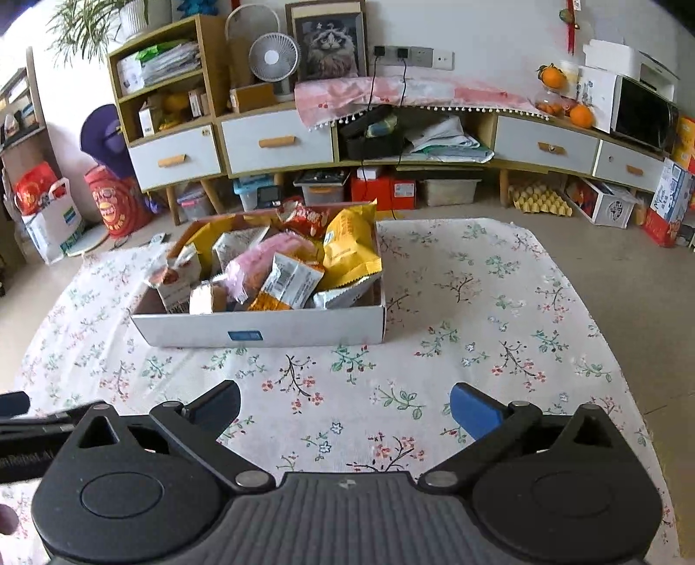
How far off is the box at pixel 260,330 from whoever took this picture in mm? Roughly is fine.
~279 millimetres.
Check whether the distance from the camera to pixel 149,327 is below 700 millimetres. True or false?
True.
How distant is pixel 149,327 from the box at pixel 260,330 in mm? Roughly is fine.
~123 millimetres.
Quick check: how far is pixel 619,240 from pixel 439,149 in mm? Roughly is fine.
~891 millimetres.
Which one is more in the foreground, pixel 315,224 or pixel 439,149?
Pixel 315,224.
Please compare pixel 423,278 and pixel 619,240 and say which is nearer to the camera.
Pixel 423,278.
